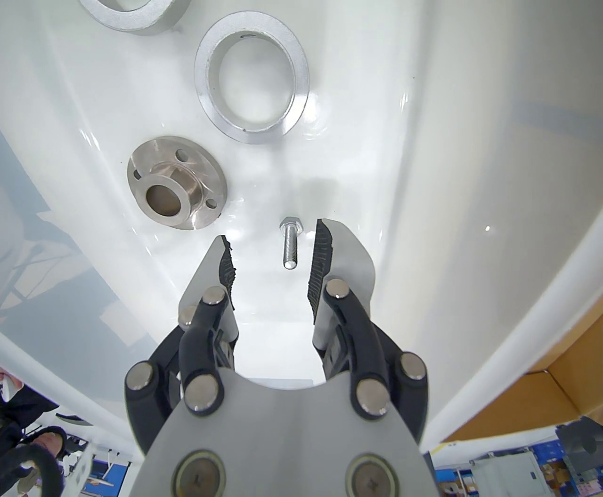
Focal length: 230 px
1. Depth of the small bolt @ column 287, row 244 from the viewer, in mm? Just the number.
127
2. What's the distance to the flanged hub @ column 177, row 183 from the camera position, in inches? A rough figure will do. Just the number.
4
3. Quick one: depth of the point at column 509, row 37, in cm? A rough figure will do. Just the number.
9
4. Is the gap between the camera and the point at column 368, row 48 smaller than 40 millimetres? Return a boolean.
False
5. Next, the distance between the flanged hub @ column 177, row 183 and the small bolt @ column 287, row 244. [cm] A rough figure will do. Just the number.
6
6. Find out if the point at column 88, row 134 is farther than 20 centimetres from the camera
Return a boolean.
False
